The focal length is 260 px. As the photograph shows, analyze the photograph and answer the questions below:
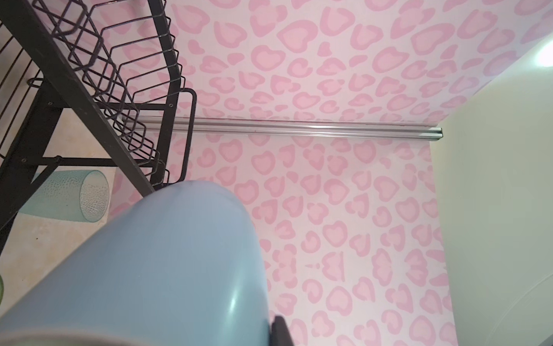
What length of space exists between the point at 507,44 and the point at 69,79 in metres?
0.75

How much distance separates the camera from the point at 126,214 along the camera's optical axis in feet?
0.29

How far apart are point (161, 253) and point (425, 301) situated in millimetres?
854

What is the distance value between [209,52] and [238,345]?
56.3cm

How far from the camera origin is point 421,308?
2.380ft

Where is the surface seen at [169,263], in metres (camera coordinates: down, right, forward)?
(0.024, -0.030, 0.069)

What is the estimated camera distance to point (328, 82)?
0.64m

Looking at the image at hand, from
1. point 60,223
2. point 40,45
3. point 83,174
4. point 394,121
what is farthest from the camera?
point 394,121

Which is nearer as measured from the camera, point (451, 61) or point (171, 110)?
point (171, 110)

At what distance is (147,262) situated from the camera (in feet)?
0.22

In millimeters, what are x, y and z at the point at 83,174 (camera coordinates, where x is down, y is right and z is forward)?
(2, -294, 371)

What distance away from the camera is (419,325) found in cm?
71.3

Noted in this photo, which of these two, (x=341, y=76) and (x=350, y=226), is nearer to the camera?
(x=341, y=76)

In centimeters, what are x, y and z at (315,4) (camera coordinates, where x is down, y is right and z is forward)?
(-26.9, 6.5, 45.9)

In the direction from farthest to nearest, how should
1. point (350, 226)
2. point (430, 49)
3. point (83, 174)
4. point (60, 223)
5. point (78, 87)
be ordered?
point (350, 226) → point (430, 49) → point (60, 223) → point (83, 174) → point (78, 87)

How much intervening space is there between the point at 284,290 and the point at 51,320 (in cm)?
69.9

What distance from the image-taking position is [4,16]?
12.5 cm

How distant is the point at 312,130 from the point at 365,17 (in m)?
0.34

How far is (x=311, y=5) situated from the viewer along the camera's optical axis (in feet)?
1.51

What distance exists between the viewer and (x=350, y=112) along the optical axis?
765 millimetres

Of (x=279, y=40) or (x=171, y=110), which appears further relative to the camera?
(x=279, y=40)

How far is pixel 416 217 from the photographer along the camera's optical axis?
0.79m

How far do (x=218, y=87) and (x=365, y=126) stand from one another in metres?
0.46
